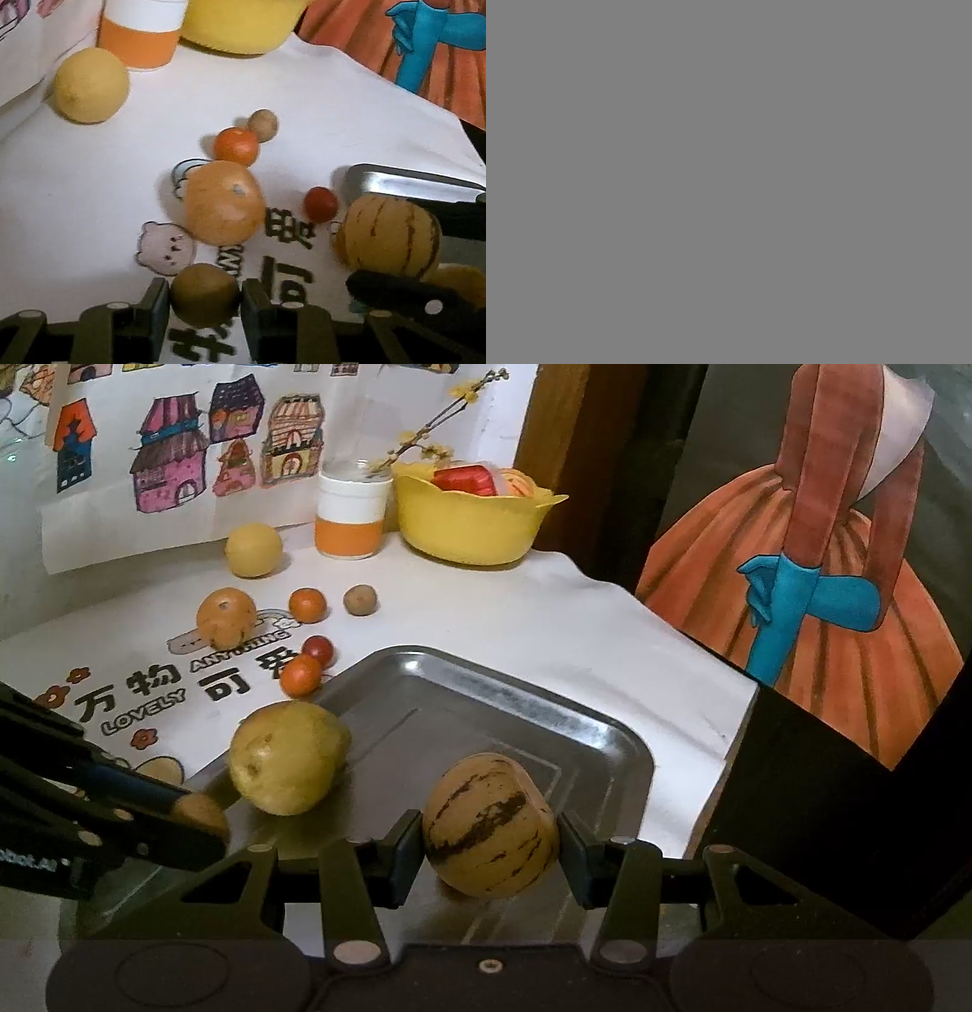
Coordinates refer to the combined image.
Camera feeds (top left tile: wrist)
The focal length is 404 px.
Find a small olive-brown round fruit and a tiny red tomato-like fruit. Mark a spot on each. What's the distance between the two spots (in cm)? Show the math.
Small olive-brown round fruit: pixel (205, 293), depth ~ 15.1 cm
Tiny red tomato-like fruit: pixel (321, 203), depth ~ 26.7 cm
Gap across the image ~ 8.5 cm
Depth gap = 26.7 - 15.1 = 11.6 cm
Straight-line distance = sqrt(gap across the image**2 + depth gap**2) = sqrt(8.5**2 + 11.6**2) = 14.4 cm
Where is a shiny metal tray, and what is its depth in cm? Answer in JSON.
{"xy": [408, 184], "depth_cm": 32.8}
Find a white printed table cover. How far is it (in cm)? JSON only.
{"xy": [28, 227], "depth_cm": 20.8}
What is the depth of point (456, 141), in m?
0.477
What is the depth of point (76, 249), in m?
0.207
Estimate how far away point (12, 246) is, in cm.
19.5
